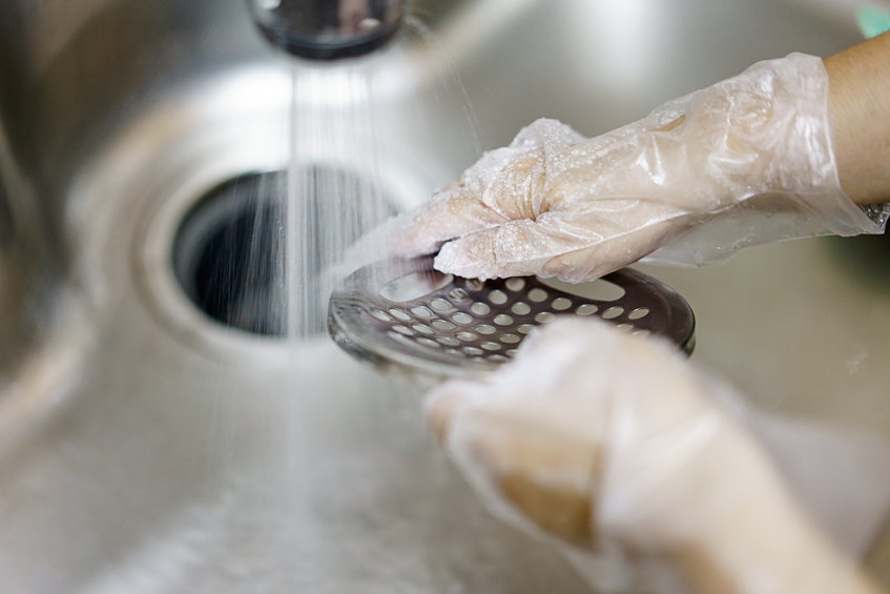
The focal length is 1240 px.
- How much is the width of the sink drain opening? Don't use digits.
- ten centimetres
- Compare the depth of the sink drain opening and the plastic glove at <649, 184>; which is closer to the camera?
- the plastic glove
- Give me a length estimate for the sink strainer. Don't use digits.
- fourteen centimetres
